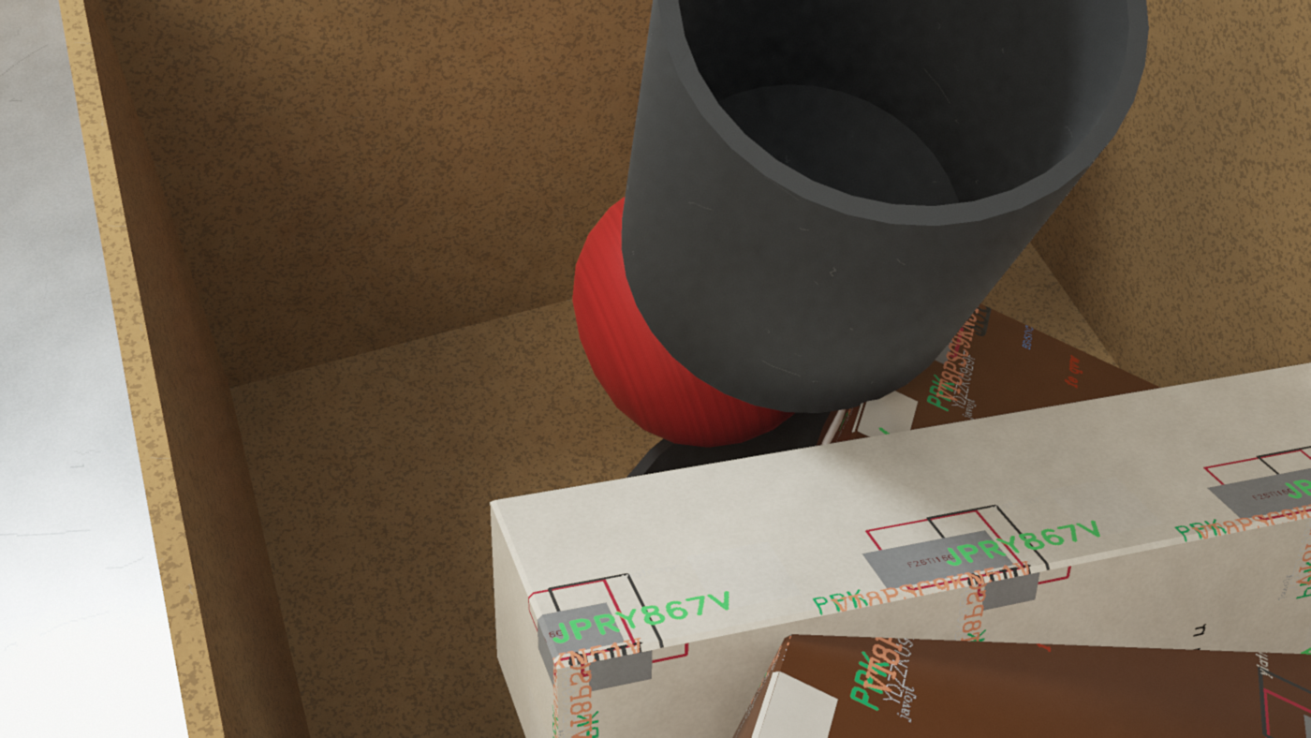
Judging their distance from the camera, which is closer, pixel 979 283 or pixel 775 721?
pixel 775 721

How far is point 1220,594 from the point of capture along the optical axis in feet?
0.90

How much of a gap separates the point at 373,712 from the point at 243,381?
118mm

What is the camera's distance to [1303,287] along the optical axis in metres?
0.37

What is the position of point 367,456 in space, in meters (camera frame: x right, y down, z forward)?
(-0.082, 0.025, 0.444)

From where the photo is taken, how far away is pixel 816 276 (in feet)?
0.79

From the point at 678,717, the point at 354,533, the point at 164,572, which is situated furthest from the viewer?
the point at 354,533

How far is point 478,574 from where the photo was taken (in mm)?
419

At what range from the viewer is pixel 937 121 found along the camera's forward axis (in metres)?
0.31

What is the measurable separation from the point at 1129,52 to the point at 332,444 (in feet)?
0.92

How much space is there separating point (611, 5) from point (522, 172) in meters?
0.06

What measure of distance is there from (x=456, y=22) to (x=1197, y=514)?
0.717 ft

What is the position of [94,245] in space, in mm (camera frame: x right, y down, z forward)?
(-181, -40, 502)

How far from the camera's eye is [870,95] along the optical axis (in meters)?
0.32

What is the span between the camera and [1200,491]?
277 mm

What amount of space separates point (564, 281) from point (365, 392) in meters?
0.07

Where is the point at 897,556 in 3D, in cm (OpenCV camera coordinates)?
(4.0, 3.1, 25.9)

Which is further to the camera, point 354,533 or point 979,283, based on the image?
point 354,533

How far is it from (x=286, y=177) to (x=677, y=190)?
0.626 ft

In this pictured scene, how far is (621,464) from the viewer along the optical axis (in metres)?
0.44

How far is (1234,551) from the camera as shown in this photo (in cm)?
27.0

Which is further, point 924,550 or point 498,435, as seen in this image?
point 498,435

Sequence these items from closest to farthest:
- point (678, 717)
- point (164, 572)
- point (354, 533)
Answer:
point (164, 572), point (678, 717), point (354, 533)
